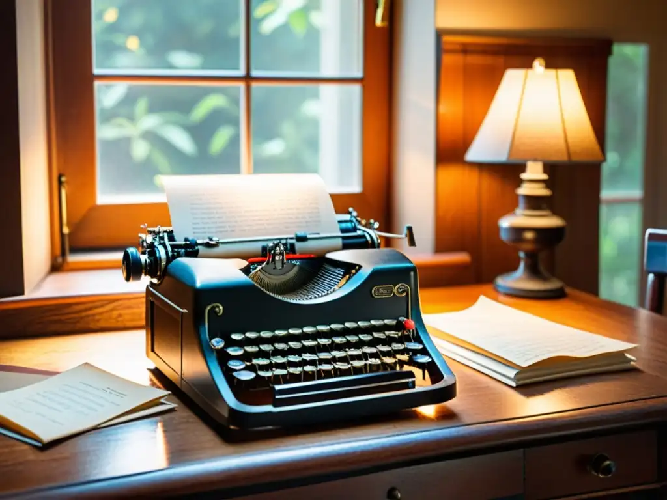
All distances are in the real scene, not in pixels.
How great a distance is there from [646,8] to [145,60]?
1.28m

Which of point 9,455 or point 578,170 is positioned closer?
point 9,455

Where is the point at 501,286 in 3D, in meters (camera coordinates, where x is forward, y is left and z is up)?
(1.96, -0.39, -0.08)

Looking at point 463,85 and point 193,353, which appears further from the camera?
point 463,85

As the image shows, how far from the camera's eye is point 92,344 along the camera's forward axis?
1.57 m

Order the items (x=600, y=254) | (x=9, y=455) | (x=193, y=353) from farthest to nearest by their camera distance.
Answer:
(x=600, y=254), (x=193, y=353), (x=9, y=455)

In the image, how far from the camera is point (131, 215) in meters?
2.04

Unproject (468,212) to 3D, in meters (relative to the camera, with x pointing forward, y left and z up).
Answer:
(2.08, -0.33, 0.09)

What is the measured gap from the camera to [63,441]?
1.08 meters

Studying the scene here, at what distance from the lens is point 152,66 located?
2.05m

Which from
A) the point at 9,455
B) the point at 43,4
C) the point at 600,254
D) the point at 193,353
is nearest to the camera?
the point at 9,455

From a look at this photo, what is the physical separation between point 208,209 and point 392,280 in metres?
0.34

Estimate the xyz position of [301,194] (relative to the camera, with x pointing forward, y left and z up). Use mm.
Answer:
(1550, 59, 100)

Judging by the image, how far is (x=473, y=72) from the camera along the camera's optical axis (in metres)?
2.04

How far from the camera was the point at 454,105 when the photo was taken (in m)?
2.04

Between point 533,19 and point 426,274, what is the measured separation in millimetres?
681

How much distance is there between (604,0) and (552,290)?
30.5 inches

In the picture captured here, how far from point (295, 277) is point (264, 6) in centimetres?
90

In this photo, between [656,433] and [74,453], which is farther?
[656,433]

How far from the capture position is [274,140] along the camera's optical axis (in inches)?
85.0

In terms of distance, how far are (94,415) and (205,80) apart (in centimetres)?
112

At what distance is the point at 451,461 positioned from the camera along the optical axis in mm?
1160

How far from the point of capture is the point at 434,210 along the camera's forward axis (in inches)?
80.9
